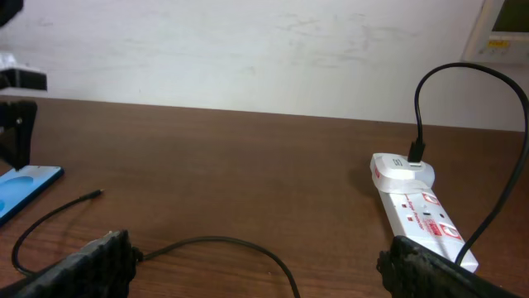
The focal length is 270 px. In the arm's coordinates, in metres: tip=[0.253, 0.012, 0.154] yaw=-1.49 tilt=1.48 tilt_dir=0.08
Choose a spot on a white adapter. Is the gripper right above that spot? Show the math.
White adapter: at (402, 179)
Where the gripper would land: below the image
Gap right in the image ≈ 0.176 m
Gap up in the image ≈ 0.208 m
Image right, in the arm's axes = (cos(yaw), sin(yaw)) = (cos(-1.49), sin(-1.49)) = (0.081, -0.997)
Image up, in the arm's axes = (-sin(yaw), cos(yaw)) = (0.997, 0.081)
Move = gap right × image right + gap up × image up = 0.176 × (0.081, -0.997) + 0.208 × (0.997, 0.081) = (0.222, -0.159) m
New position = tip + move = (0.253, 0.012) + (0.222, -0.159) = (0.475, -0.147) m
Length of the move = √(0.222² + (-0.159)²) = 0.273 m
Lined up (within 0.02 m)? 0.273 ≥ 0.02, so no
